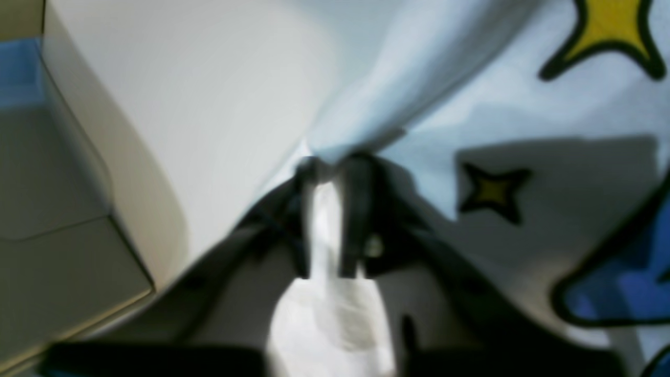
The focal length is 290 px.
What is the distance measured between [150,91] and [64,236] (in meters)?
0.219

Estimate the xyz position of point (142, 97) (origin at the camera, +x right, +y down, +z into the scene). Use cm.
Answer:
(-14.2, -6.8, 20.3)

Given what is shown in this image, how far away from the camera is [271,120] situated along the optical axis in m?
0.137

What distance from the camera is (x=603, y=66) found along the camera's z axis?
2.78 inches

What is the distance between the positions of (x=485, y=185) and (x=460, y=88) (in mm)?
31

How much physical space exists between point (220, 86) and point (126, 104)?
0.128m

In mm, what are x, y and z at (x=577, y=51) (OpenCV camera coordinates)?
(62, -36, 73)

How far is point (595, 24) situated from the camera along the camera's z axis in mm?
69

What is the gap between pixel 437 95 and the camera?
91mm

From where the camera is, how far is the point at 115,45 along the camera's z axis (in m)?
0.207

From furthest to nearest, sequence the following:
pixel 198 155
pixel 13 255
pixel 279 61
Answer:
pixel 13 255 > pixel 198 155 > pixel 279 61

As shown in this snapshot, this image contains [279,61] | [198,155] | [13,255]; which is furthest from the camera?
[13,255]

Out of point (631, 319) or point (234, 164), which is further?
point (234, 164)

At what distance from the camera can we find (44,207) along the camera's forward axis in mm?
297

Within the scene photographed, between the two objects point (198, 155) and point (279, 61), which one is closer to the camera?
point (279, 61)

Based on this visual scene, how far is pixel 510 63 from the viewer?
7.8 cm

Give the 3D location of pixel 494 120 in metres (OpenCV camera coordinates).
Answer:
(0.046, -0.021, 0.085)

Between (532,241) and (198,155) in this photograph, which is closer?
(532,241)

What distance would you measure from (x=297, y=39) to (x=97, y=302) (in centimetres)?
32.1

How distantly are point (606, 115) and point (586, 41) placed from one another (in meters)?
0.020

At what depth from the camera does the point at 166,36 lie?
0.166 meters

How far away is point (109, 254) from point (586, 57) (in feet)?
1.327

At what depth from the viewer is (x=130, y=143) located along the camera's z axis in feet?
0.782
